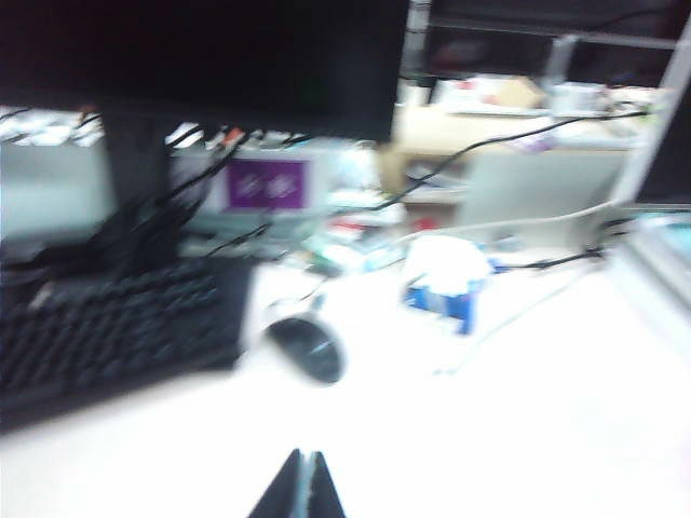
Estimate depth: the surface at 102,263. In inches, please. 24.5 inches
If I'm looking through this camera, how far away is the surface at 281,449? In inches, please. 18.3 inches
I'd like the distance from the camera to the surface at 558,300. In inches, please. 27.2 inches
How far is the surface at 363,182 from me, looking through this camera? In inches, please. 30.6 inches
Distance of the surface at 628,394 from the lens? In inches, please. 22.2 inches
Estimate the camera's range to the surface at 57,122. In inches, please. 24.0 inches
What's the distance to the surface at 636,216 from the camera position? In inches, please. 28.7 inches
